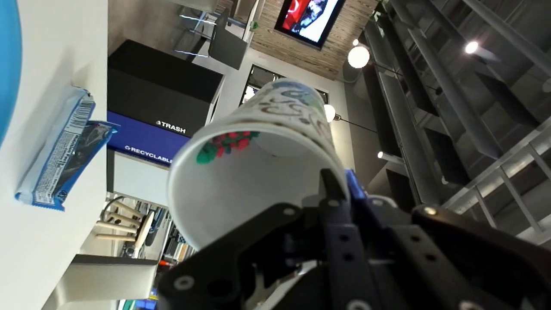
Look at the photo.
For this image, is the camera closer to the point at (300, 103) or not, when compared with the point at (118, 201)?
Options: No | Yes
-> Yes
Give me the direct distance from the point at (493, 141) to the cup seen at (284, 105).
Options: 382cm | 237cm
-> 237cm
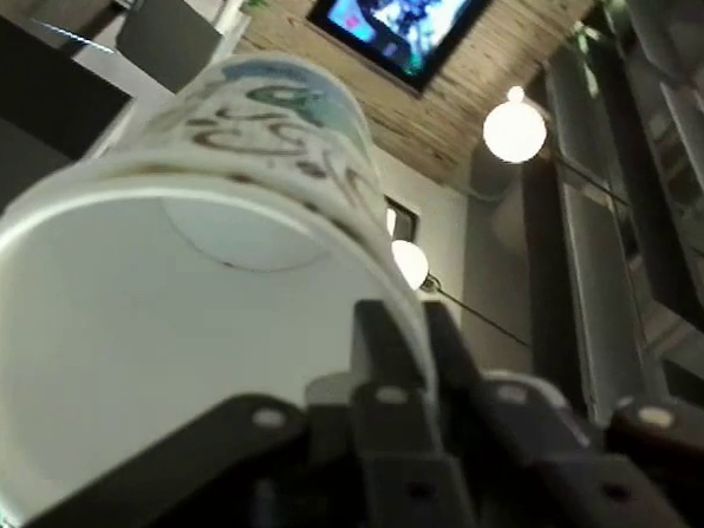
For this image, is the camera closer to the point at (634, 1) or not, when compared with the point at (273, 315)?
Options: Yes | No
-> No
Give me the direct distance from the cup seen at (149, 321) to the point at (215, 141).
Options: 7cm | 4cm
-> 7cm
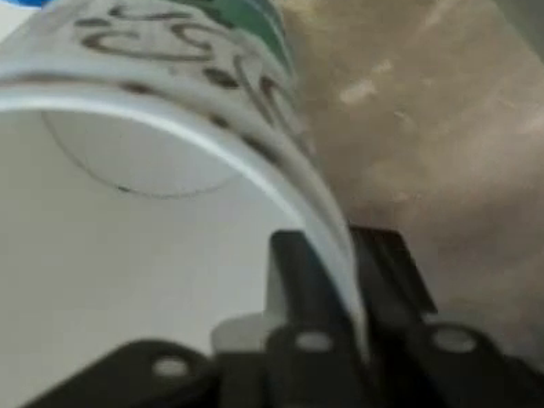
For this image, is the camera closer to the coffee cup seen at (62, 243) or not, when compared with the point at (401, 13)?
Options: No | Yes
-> Yes
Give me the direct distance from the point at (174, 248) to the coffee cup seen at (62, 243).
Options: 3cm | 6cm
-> 3cm
